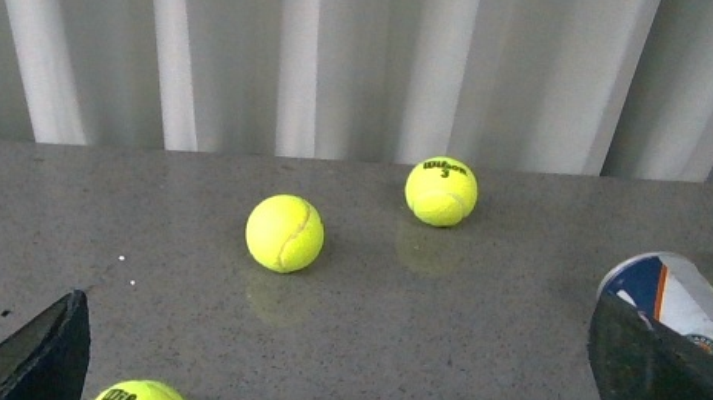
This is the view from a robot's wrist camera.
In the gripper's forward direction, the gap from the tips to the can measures 23.7 centimeters.
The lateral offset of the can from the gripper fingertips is 24.5 centimeters right.
